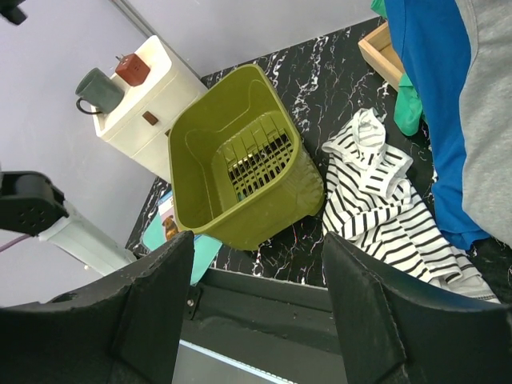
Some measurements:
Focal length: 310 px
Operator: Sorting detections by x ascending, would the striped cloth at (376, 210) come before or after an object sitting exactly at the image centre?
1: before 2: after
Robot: 2: after
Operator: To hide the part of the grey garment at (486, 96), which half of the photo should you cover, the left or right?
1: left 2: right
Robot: 2: right
